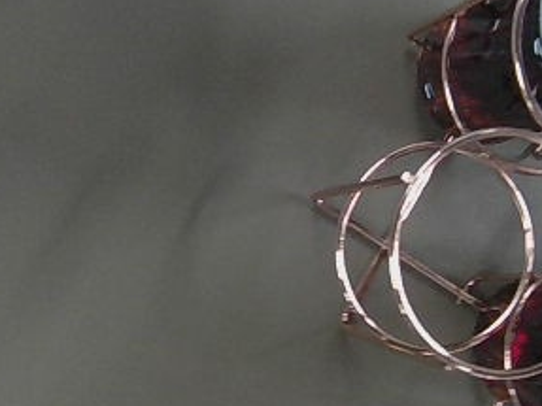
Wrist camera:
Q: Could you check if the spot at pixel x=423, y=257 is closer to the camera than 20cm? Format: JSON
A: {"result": false}
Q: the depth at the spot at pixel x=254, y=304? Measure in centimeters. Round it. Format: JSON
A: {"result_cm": 40}
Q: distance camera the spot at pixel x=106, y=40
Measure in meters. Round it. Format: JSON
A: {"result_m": 0.38}
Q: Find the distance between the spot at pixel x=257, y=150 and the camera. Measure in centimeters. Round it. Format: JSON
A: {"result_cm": 40}
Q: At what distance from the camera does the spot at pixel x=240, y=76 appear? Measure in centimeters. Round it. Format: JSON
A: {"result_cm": 40}
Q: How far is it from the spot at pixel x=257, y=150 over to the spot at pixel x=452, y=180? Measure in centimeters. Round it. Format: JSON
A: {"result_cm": 10}
